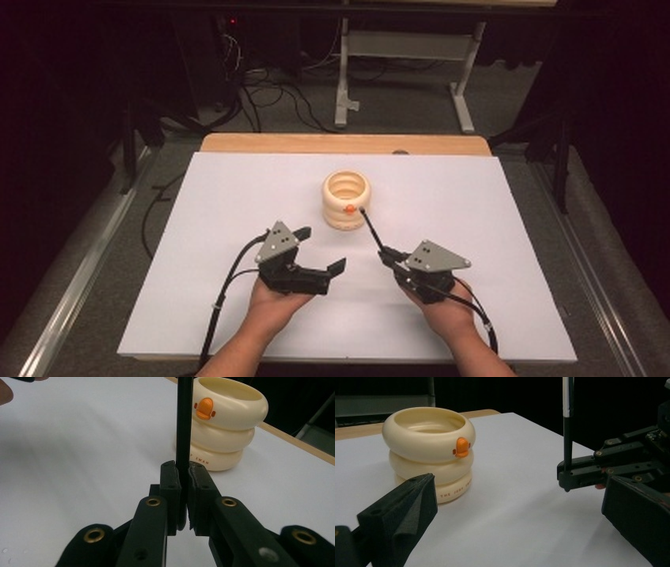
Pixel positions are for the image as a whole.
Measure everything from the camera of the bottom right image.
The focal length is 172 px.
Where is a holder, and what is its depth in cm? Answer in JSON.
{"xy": [430, 451], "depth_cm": 17.3}
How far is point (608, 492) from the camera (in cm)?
8.5
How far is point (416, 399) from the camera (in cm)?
152.6
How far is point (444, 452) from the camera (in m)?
0.18
